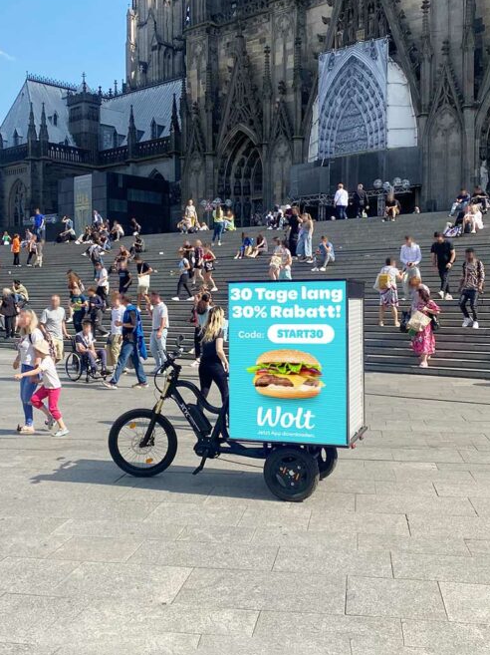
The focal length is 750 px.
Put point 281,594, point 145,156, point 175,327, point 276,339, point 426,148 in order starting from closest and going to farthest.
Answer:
point 281,594 < point 276,339 < point 175,327 < point 426,148 < point 145,156

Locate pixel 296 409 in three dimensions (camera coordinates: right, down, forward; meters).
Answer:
(0.44, 0.71, 6.50)

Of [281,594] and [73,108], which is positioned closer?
[281,594]

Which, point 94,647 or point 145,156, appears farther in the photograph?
point 145,156

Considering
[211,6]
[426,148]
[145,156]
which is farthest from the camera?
[145,156]

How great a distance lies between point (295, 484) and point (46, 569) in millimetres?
2417

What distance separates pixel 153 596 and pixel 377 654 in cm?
137

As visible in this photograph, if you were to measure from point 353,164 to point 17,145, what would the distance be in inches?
1358

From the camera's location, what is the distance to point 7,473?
24.2ft

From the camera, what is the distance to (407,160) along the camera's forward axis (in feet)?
119

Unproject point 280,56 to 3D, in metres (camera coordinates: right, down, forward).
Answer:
(1.95, -15.06, 41.64)

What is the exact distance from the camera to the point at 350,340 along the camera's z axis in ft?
21.0

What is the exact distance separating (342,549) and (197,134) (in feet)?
137

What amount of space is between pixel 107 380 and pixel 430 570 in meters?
10.3

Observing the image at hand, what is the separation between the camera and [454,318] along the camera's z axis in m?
17.3

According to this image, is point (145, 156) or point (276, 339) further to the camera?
point (145, 156)

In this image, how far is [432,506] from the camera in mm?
6310

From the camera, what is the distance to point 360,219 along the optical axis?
29906 mm

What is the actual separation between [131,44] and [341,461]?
78.4m

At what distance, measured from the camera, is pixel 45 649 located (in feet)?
12.4

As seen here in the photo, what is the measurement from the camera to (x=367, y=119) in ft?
123

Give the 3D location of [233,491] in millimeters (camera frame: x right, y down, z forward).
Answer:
(-107, 1504, 6842)

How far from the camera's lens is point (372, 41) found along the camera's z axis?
37.8 metres
